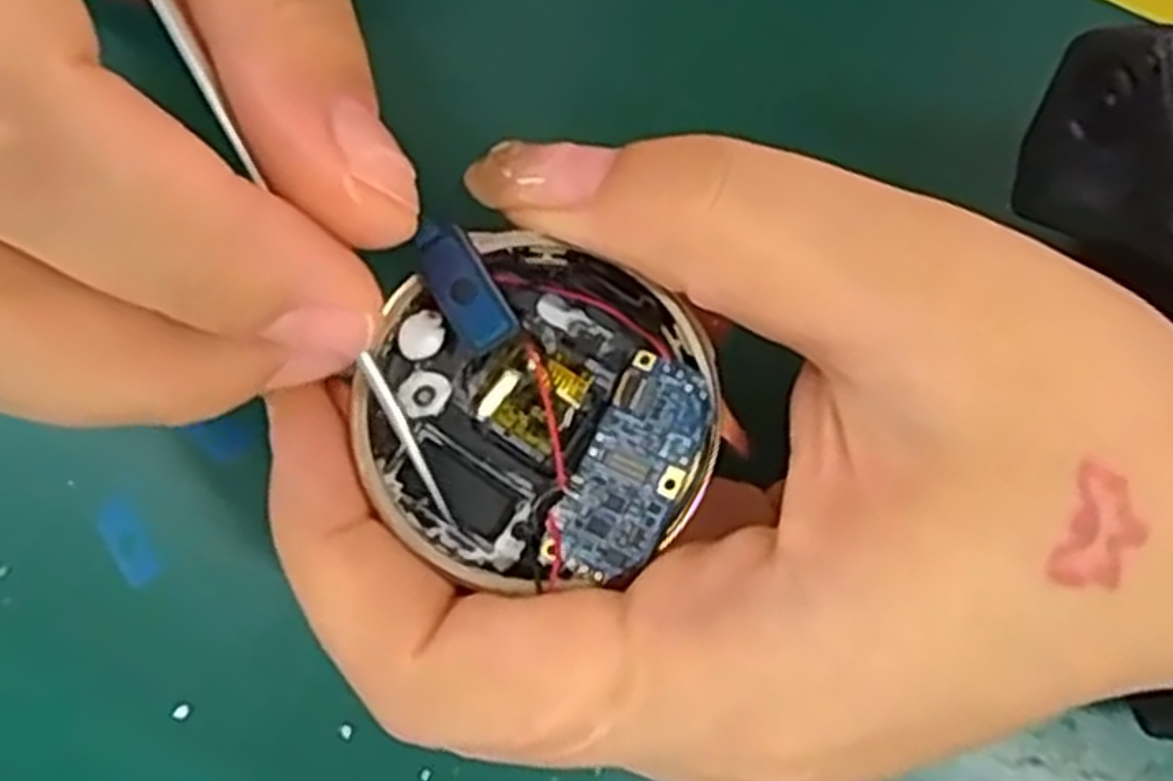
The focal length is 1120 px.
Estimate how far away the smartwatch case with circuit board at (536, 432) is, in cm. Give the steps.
Edge pixels: (351, 411), (725, 411)
True size ≈ 4.6 cm
Size in the image = 725 - 351 = 374 px
Distance from the camera = focal length · true size / size in the image = 1120 · 4.6 / 374 = 13.8 cm
